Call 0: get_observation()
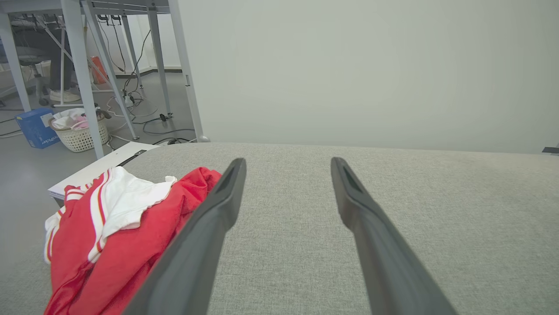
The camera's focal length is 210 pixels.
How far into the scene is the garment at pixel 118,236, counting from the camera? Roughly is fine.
Depth: 8 inches.

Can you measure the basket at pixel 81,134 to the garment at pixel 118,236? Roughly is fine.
Looks like 49 inches.

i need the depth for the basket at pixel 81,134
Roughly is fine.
Close to 43 inches.

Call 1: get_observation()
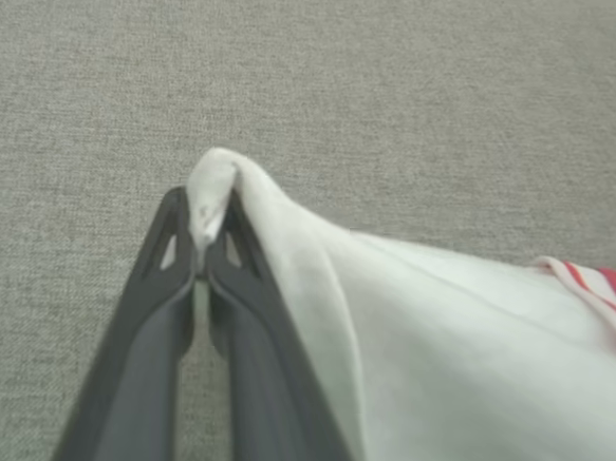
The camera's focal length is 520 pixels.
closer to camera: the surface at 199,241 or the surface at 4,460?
The surface at 199,241 is nearer the lens.

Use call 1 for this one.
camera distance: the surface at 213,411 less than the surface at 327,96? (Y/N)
Y

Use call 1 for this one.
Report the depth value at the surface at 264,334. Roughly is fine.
That's 3 inches.

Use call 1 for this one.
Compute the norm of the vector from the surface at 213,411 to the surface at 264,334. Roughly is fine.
~3 inches

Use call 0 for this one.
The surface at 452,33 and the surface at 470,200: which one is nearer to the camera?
Looks like the surface at 470,200.

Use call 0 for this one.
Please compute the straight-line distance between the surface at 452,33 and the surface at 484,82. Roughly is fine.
Somewhere around 7 inches.

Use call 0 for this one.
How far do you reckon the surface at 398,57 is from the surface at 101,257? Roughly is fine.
27 inches

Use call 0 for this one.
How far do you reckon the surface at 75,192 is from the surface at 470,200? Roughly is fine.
Close to 22 inches.

